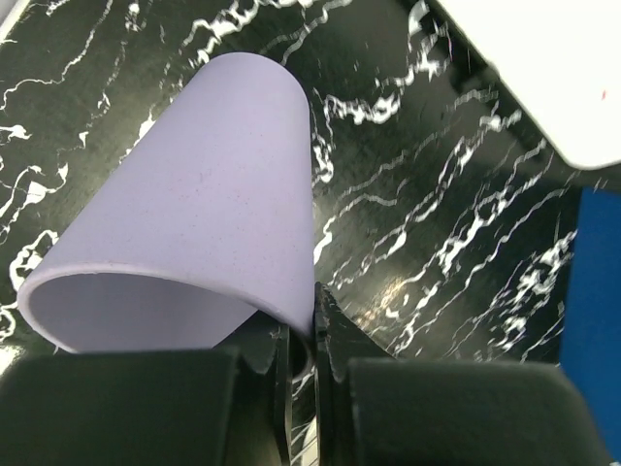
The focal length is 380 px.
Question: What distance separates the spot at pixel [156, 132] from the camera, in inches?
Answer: 5.0 in.

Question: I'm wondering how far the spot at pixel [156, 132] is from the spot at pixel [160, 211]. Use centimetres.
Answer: 4.5 cm.

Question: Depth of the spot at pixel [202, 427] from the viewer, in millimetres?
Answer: 30 mm.

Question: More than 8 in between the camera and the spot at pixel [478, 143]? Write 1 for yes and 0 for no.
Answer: 1

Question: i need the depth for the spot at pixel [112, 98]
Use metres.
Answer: 0.292 m.

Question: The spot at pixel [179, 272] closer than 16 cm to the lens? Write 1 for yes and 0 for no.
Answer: 1

